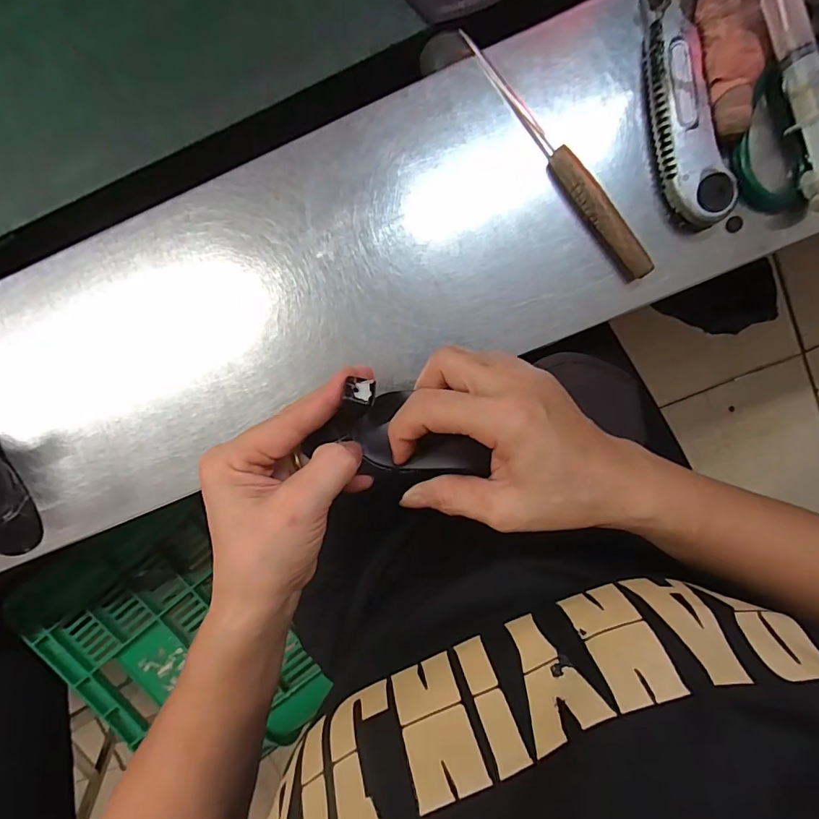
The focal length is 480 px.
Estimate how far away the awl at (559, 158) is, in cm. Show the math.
Endpoints: (462, 30), (646, 275)
Actual size ≈ 20.5 cm
Apparent size = √((646 − 462)² + (275 − 30)²) = 306 px
Distance = focal length × actual size ÷ apparent size = 480 × 20.5 ÷ 306 = 32.2 cm
